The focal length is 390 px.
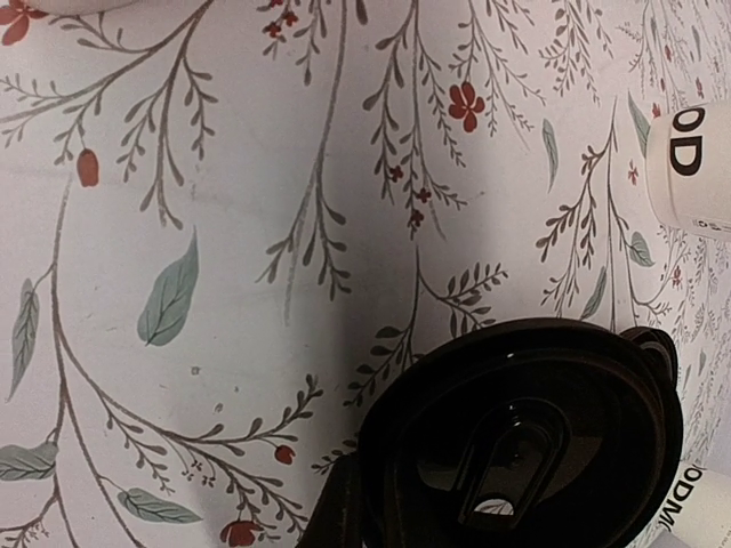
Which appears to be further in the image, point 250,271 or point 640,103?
point 640,103

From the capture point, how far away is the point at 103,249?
0.072 m

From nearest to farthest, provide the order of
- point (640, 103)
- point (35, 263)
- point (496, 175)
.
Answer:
point (35, 263)
point (496, 175)
point (640, 103)

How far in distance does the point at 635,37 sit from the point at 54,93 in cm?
23.7

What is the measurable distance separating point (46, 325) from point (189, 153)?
0.172ft

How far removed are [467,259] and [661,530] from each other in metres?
0.518

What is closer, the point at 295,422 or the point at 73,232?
the point at 73,232

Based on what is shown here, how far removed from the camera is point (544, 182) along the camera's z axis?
121mm

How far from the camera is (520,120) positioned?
4.46 inches

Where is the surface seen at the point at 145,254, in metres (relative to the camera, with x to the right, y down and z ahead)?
(-0.049, -0.004, 0.076)

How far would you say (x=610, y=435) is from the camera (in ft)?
0.287

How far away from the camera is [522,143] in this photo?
0.376 ft

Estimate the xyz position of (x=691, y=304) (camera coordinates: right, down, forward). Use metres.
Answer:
(0.222, 0.023, 0.202)

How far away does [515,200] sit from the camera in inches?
4.58

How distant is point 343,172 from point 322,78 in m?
0.024

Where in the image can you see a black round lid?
(525, 440)

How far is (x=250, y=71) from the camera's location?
0.260 ft

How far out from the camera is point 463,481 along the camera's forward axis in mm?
97
